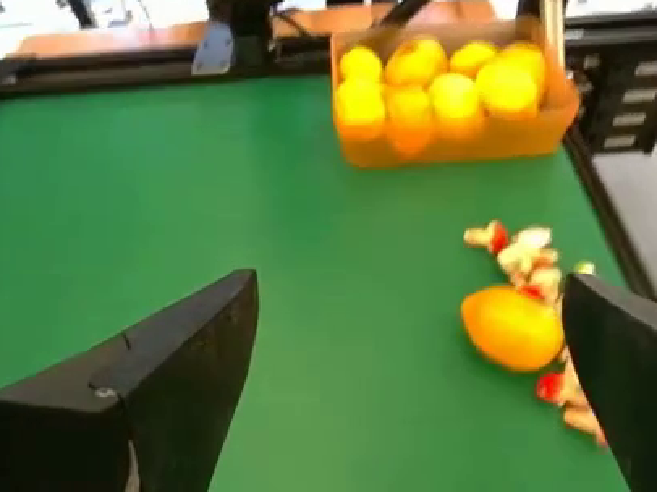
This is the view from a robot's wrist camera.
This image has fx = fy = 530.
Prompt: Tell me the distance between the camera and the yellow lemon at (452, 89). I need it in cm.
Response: 54.1 cm

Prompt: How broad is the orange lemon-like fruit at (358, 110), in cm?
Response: 5.0 cm

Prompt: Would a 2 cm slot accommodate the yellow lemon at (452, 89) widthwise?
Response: no

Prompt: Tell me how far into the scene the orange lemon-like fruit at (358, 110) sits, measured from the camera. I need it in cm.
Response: 51.6 cm

